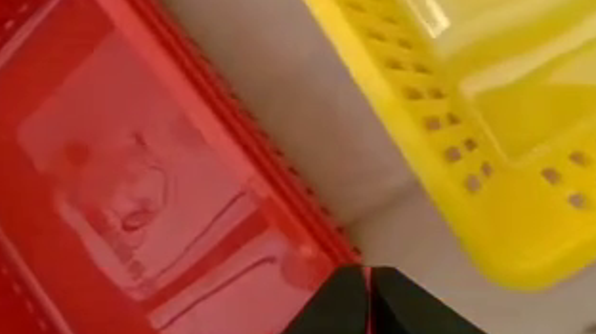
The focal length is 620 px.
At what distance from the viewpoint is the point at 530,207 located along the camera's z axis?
127 millimetres

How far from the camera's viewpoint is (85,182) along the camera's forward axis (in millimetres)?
202

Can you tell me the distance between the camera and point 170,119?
0.633 ft

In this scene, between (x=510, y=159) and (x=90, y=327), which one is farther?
(x=90, y=327)

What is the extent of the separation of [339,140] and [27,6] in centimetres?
10.4

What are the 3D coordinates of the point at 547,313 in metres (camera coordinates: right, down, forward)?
(0.068, 0.040, 0.167)

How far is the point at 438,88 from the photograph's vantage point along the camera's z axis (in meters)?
0.153

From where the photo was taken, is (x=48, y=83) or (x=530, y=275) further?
(x=48, y=83)

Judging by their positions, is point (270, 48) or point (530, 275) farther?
point (270, 48)

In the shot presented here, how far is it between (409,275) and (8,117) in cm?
13.9

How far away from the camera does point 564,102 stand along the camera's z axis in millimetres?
161

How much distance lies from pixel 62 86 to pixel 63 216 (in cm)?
4.2

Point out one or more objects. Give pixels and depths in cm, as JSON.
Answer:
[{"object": "red basket", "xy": [20, 167], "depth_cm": 20.7}]

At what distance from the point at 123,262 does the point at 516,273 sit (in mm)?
135

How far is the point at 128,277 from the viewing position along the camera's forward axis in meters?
0.200

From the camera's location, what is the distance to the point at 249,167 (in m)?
0.120

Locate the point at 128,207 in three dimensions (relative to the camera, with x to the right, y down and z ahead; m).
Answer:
(-0.054, 0.013, 0.199)

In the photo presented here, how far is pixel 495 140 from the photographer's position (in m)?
0.166
